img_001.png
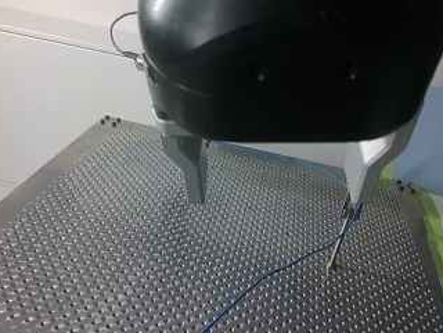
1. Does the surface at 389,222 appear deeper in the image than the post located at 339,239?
Yes.
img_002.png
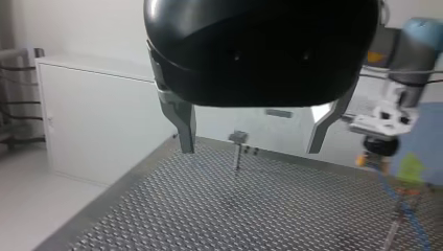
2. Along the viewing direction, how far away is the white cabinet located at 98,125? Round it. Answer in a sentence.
It's roughly 174 centimetres from the lens.
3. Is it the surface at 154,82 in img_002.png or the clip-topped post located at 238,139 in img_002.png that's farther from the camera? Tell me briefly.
The surface at 154,82 in img_002.png, by depth.
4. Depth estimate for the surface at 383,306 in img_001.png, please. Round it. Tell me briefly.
Close to 66 centimetres.
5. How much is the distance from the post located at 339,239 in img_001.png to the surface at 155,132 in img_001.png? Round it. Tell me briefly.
Around 58 centimetres, point to point.
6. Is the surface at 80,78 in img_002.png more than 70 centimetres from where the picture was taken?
Yes.
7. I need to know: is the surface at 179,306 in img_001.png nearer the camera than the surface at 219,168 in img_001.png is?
Yes.
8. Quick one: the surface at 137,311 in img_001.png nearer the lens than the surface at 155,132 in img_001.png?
Yes.
